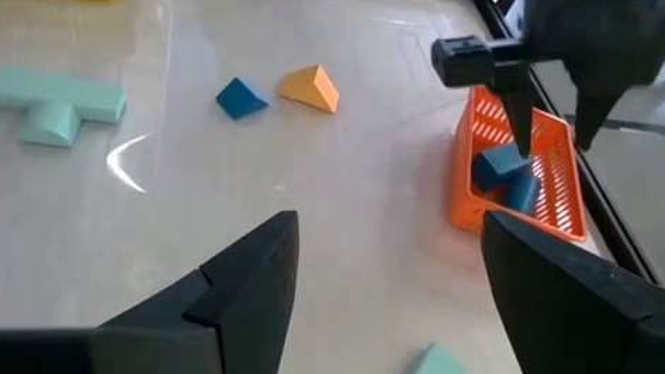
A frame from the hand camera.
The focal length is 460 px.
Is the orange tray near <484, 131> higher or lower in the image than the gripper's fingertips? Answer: higher
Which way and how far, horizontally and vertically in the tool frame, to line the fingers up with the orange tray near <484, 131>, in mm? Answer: 122 millimetres right, 91 millimetres down
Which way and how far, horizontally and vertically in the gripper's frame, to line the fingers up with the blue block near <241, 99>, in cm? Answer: 11.5 centimetres left, 4.0 centimetres down
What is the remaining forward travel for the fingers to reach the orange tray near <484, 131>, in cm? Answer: 36.9 centimetres
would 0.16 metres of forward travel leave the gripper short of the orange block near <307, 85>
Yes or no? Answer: yes
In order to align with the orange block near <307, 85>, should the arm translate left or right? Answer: left
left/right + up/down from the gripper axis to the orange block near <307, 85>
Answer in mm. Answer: 60 millimetres left, 34 millimetres down
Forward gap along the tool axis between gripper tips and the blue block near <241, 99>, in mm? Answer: 301 millimetres
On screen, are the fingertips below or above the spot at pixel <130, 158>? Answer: below
